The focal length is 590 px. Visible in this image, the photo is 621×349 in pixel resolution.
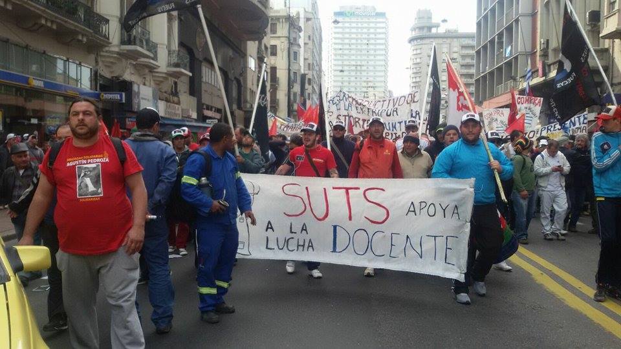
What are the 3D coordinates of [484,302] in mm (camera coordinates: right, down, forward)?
(1755, 1286, 5938)

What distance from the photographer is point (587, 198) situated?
12641 mm

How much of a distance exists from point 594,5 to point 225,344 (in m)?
31.8

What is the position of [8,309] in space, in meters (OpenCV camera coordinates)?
(-1.29, 0.58, 2.51)

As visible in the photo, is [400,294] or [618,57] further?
[618,57]

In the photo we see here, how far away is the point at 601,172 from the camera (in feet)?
19.7

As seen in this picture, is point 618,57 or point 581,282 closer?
point 581,282

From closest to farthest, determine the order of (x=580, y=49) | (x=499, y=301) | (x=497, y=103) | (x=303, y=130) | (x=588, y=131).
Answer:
(x=499, y=301)
(x=303, y=130)
(x=580, y=49)
(x=588, y=131)
(x=497, y=103)

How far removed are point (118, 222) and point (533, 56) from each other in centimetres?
4435

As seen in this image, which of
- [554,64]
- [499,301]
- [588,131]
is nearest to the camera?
[499,301]

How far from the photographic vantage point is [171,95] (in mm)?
31312

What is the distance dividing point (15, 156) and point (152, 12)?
9.42 ft

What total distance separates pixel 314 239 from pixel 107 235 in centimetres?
337

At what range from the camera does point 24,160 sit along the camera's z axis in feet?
21.9

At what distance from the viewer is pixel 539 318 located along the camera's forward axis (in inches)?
211

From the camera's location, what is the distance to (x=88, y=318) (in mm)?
3945

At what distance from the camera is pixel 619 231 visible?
587 centimetres

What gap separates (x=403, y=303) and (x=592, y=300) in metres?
1.92

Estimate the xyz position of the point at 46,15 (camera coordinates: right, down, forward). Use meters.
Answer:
(-8.20, -4.95, 18.30)

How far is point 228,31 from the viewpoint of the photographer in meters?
45.5

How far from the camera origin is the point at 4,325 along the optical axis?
237 cm

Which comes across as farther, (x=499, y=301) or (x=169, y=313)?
(x=499, y=301)

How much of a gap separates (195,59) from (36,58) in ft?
59.4
